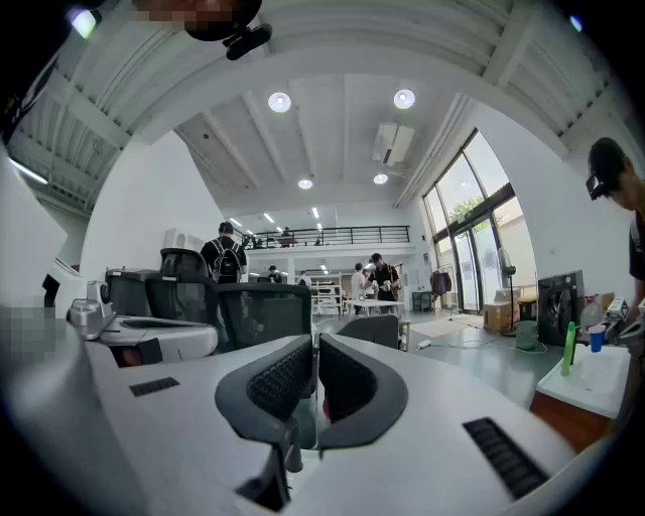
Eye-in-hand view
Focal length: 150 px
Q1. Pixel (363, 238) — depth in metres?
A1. 5.23

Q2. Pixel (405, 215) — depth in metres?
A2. 5.27

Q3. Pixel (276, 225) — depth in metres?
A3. 5.51

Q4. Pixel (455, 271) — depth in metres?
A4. 3.34

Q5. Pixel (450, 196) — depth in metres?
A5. 3.33

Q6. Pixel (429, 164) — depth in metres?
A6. 3.36

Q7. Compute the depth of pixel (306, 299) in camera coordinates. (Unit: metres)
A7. 0.64

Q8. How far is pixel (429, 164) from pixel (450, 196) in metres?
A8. 1.07

